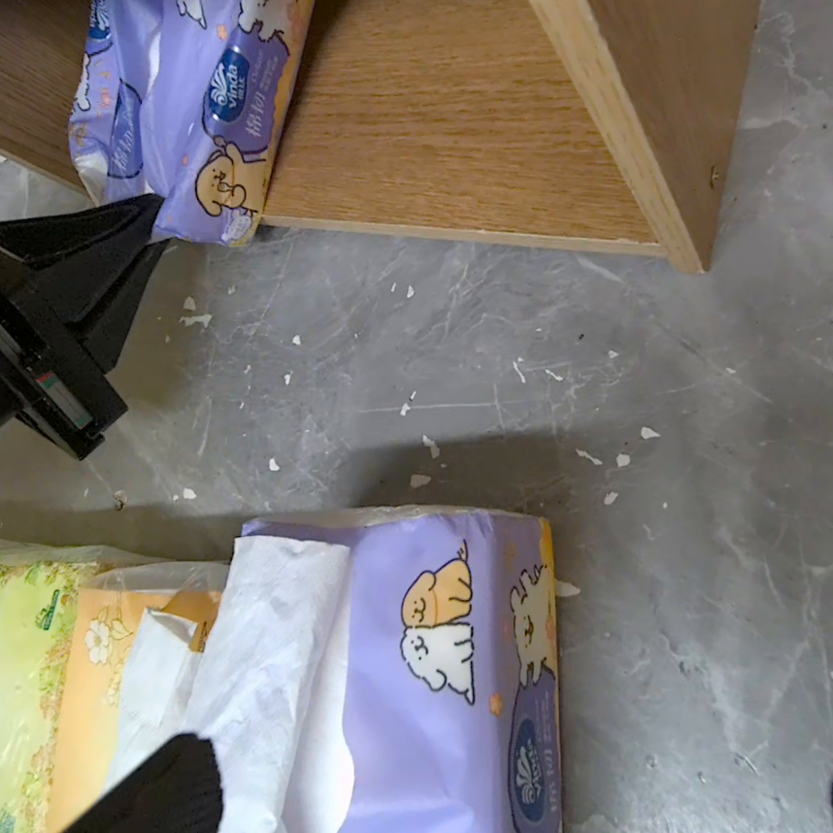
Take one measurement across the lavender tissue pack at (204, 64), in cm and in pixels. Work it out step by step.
True span: about 9.4 cm
Edges: (85, 47), (296, 77)
Span in pixels = sqrt((296 - 85)^2 + (77 - 47)^2) = 213 px
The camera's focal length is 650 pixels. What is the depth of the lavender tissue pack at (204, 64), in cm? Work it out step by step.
Depth = focal length * true span / span in pixels = 650 * 9.4 / 213 = 28.7 cm
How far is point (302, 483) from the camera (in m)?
0.29
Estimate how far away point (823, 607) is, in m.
0.20
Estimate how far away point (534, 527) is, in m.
0.23
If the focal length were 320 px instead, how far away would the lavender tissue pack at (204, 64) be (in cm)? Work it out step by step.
Depth = focal length * true span / span in pixels = 320 * 9.4 / 213 = 14.1 cm
